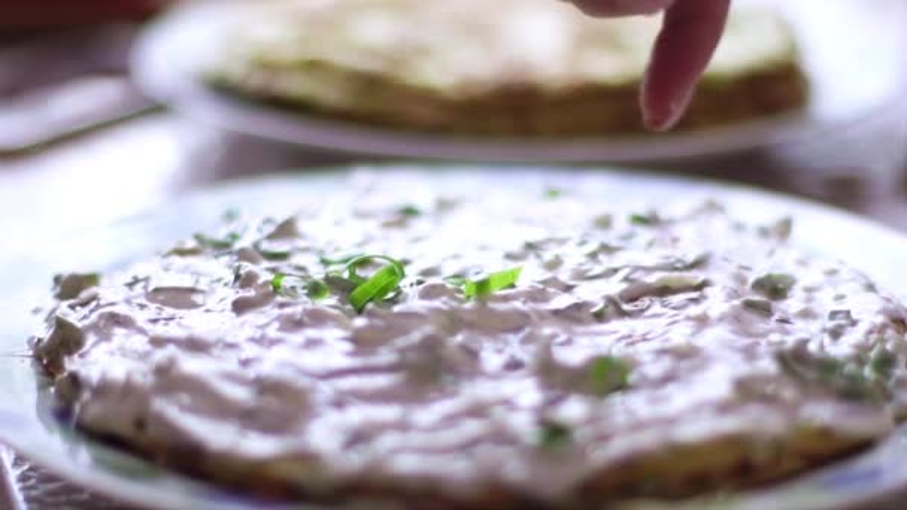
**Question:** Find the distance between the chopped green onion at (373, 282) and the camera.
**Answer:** Maybe 51.5cm.

